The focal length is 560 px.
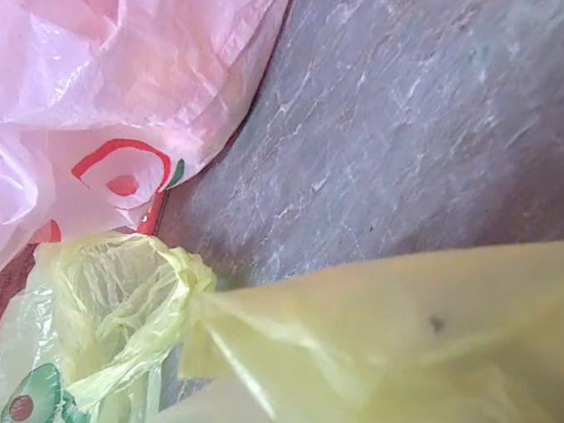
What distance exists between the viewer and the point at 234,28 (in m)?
0.304

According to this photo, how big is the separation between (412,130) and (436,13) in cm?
3.7

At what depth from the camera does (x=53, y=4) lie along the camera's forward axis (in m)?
0.300

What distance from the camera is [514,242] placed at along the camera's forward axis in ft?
0.432

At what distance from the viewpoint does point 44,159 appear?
276 millimetres

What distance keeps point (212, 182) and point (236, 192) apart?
0.045m

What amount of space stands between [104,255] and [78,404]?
7.0 cm

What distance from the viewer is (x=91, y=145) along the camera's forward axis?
0.931 ft

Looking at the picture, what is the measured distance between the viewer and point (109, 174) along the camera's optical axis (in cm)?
30.1

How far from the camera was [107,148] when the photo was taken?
11.31 inches

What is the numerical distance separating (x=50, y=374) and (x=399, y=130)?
0.822 ft

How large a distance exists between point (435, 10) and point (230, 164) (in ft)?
0.574

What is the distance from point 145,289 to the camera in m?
0.296

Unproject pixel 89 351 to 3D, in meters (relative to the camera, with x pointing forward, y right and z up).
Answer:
(0.300, -0.091, -0.066)

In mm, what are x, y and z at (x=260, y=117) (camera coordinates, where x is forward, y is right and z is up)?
(315, -8, 46)

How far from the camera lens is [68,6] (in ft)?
0.970

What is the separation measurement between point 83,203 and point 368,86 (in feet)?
0.549

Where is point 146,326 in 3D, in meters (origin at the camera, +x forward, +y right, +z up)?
(0.273, -0.059, -0.050)
